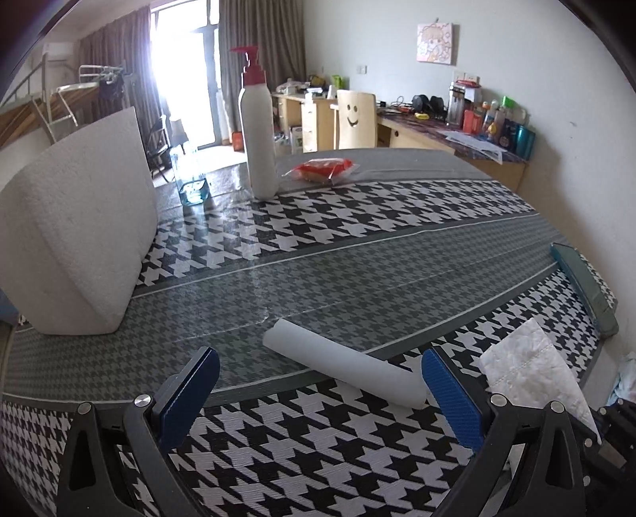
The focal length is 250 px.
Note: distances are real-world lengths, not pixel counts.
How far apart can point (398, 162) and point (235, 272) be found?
1.175ft

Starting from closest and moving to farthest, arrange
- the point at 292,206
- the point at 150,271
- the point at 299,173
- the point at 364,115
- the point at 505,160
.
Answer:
1. the point at 150,271
2. the point at 292,206
3. the point at 299,173
4. the point at 505,160
5. the point at 364,115

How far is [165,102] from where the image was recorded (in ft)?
7.221

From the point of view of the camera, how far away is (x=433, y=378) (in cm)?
9.3

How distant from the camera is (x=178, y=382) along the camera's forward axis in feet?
0.245

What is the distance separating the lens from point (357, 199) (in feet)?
0.958

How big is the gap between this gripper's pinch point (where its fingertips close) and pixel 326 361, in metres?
0.018

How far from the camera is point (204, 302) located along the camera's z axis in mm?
180

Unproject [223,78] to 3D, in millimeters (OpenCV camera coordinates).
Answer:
(-1292, -2668, 2295)

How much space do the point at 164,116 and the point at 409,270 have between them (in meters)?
2.965

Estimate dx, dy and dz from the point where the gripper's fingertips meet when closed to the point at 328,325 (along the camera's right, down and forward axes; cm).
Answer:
(0.6, -0.1, 3.7)

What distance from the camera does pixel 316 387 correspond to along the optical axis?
0.136 metres

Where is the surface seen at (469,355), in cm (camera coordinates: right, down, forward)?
(10.7, 5.6, 14.5)

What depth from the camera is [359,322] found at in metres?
0.169

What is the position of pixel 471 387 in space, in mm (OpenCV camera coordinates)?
(55, 40, 70)

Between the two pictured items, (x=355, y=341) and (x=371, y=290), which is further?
(x=371, y=290)

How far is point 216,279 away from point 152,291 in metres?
0.067

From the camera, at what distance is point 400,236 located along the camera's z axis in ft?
0.784

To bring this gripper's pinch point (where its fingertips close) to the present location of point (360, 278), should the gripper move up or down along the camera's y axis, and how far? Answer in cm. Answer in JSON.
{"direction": "up", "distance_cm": 3.4}

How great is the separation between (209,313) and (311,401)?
0.101 meters

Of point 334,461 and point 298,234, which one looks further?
point 298,234

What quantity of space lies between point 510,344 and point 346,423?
0.136 m

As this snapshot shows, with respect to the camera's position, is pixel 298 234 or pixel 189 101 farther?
pixel 189 101

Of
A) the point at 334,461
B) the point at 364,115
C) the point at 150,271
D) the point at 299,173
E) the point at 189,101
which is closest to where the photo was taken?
the point at 334,461

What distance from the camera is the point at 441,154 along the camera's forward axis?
1.557ft

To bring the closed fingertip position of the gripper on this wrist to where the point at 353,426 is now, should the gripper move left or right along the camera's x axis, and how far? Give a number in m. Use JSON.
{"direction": "right", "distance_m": 0.019}

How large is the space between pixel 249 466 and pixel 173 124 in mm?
350
